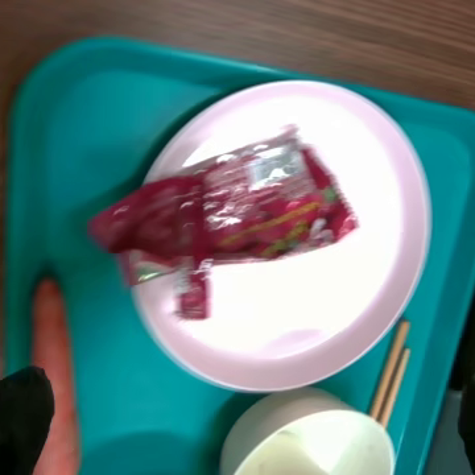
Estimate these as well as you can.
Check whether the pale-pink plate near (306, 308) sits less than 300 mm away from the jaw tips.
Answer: Yes.
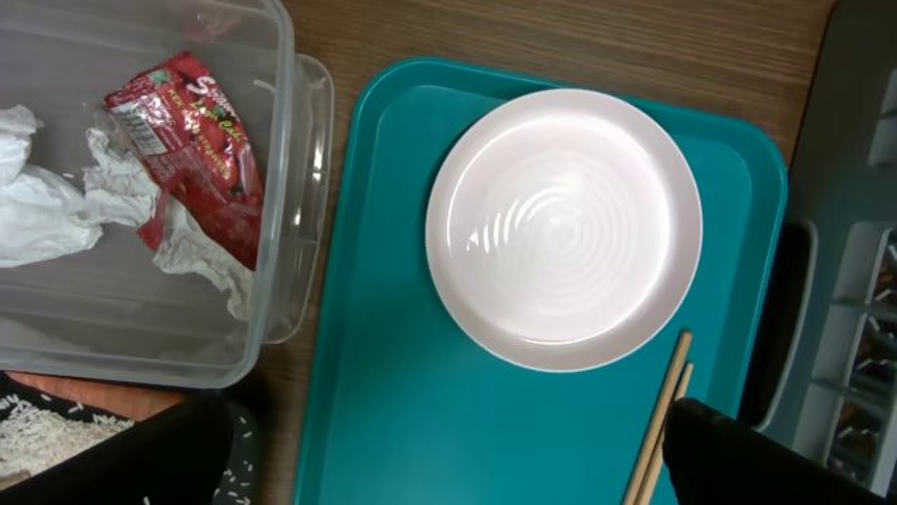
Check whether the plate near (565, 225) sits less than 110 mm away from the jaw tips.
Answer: No.
